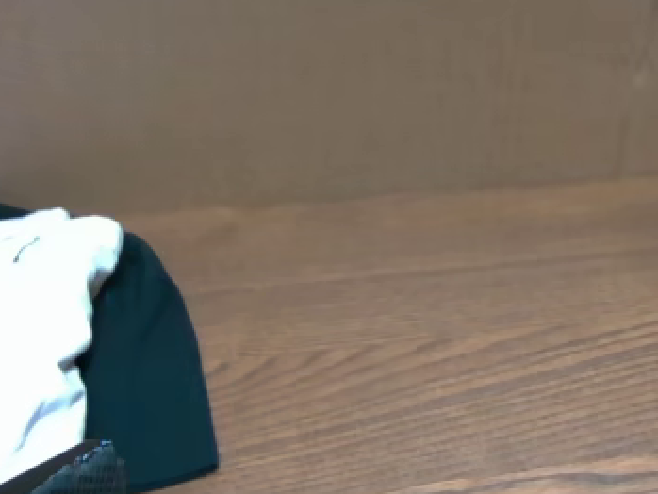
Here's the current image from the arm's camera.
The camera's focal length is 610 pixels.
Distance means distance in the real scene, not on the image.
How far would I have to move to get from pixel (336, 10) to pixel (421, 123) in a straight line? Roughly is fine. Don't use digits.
thirteen centimetres
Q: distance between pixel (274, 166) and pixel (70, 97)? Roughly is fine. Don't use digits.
eighteen centimetres
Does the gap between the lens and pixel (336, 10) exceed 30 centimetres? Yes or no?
yes
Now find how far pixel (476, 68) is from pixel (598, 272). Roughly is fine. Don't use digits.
twenty-three centimetres
